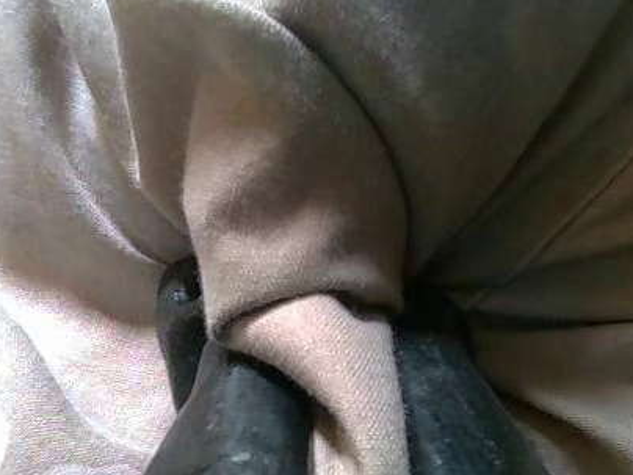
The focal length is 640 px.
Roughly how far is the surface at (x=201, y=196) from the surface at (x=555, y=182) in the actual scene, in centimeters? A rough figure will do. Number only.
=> 4
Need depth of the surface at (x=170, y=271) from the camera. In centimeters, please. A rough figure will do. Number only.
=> 8
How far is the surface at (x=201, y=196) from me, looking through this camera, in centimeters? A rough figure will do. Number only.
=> 6
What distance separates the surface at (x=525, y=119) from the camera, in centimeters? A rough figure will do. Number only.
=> 7
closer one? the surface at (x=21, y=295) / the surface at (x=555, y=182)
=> surface at (x=555, y=182)
